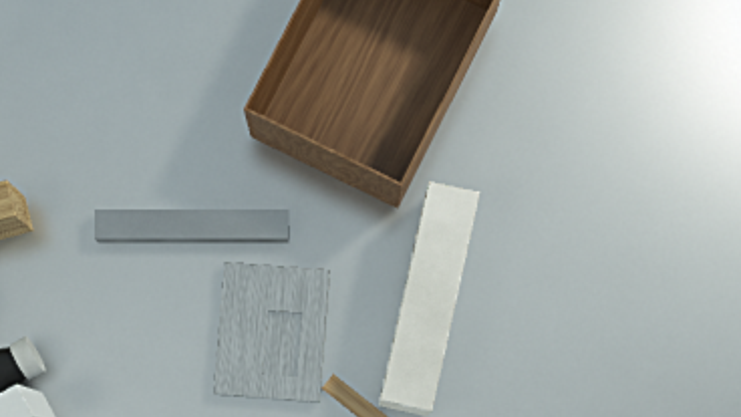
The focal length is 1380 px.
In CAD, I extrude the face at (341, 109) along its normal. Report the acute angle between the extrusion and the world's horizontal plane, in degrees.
90

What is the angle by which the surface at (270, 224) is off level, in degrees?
0

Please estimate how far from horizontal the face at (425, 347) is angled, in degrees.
0

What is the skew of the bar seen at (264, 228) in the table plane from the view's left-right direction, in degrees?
0

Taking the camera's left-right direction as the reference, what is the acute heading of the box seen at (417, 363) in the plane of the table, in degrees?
78

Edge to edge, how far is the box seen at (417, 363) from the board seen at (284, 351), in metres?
0.044

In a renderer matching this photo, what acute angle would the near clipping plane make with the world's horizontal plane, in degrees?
12

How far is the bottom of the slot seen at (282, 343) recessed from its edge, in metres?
0.005

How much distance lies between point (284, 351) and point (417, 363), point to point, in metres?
0.113

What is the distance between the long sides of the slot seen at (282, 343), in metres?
0.026

